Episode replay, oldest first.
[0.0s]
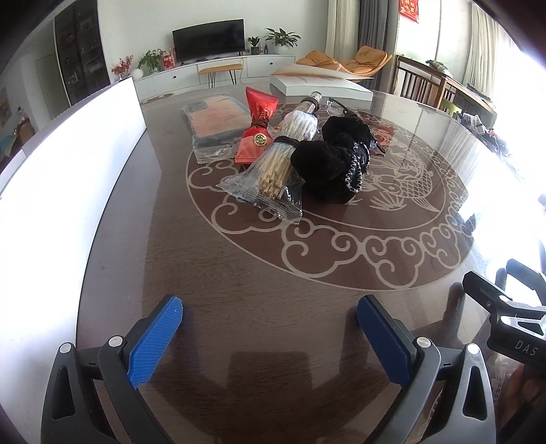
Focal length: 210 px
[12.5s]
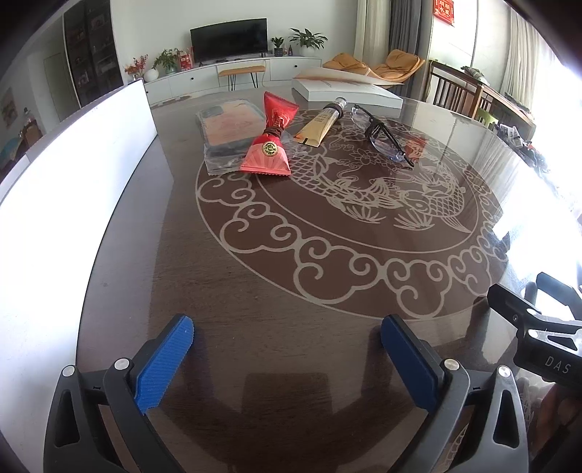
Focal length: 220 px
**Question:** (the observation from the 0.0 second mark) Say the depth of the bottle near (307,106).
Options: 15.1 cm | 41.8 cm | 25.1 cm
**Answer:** 25.1 cm

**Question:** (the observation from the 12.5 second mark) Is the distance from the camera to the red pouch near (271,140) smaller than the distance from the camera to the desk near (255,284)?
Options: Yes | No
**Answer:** No

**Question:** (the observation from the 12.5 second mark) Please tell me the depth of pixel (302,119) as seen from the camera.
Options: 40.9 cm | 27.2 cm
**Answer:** 27.2 cm

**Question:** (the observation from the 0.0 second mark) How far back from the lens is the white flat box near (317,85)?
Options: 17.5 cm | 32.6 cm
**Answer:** 32.6 cm

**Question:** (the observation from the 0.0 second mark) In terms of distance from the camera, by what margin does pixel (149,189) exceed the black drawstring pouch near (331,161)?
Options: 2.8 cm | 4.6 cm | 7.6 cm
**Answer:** 4.6 cm

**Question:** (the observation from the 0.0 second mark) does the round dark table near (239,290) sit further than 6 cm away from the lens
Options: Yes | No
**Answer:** Yes

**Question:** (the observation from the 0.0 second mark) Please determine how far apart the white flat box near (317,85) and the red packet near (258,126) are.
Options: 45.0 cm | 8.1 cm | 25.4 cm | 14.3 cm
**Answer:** 25.4 cm

